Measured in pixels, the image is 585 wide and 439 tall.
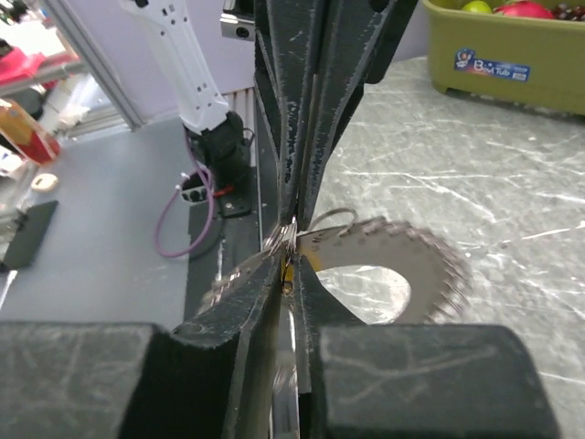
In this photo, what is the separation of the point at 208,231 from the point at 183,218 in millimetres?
68

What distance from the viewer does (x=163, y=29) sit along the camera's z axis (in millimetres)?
428

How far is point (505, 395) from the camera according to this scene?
0.030m

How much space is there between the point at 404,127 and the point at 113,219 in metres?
0.578

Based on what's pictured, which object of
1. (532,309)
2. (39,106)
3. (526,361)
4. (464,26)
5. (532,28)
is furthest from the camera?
(39,106)

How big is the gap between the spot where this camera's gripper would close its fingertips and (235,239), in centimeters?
45.4

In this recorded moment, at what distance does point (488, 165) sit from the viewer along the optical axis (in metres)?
0.573

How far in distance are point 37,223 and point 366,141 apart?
67.4 centimetres

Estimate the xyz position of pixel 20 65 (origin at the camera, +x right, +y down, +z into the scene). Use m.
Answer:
(-0.900, -0.492, 1.147)

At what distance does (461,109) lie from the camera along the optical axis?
0.668 metres

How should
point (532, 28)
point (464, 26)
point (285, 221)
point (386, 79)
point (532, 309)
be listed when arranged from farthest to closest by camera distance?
1. point (386, 79)
2. point (464, 26)
3. point (532, 28)
4. point (532, 309)
5. point (285, 221)

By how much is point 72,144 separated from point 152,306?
1.932 feet

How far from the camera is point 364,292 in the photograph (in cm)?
48.7

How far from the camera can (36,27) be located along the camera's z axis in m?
1.178

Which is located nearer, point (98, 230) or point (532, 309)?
point (532, 309)

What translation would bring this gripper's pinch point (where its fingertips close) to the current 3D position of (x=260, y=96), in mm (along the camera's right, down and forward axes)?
(-12, -73, 11)

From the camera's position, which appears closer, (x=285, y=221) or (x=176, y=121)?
(x=285, y=221)

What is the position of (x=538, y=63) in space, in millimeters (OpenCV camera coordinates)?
(366, -236, 542)

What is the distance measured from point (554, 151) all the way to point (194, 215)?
1.987ft

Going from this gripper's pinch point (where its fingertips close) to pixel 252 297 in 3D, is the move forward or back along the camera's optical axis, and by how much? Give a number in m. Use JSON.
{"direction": "back", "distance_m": 0.050}

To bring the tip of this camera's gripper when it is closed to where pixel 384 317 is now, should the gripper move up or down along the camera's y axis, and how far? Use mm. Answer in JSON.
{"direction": "down", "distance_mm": 110}

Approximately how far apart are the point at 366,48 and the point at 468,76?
0.619 m

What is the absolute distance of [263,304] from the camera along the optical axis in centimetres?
9.8

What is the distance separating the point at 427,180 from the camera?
58.1 centimetres

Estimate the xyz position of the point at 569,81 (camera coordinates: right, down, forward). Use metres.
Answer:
(0.408, -0.206, 0.537)

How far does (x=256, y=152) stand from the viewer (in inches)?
28.56

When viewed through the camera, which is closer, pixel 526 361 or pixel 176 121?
pixel 526 361
